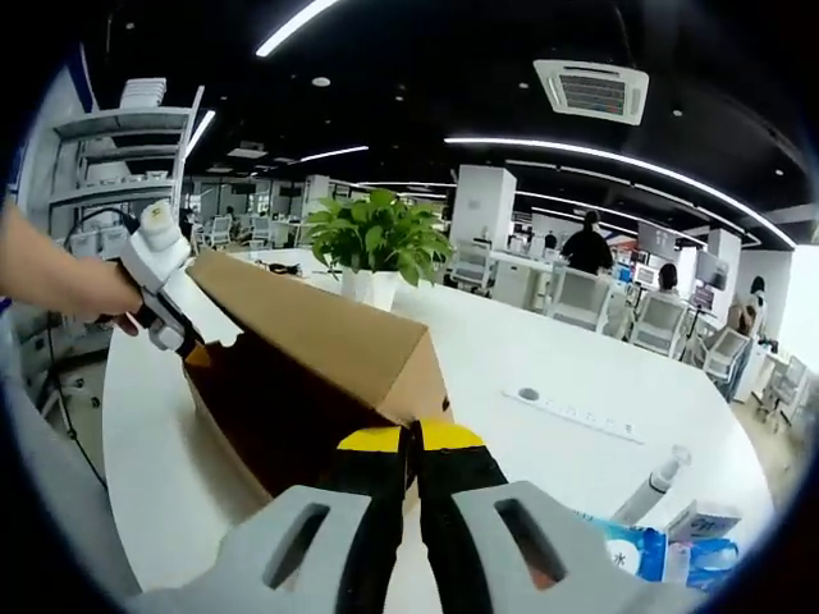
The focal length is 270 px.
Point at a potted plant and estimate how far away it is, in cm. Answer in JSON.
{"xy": [378, 243], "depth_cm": 56.3}
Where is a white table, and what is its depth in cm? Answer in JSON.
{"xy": [577, 459], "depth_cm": 27.5}
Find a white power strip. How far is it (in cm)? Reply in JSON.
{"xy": [568, 413], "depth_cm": 38.0}
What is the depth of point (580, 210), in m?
4.876
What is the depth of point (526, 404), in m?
0.405
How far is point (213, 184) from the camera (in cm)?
473.9
